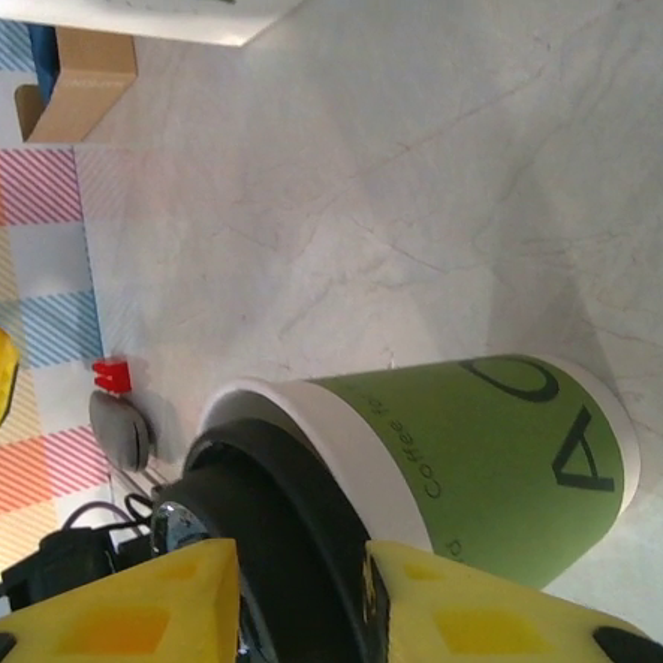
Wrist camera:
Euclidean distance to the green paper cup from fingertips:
2.4 in.
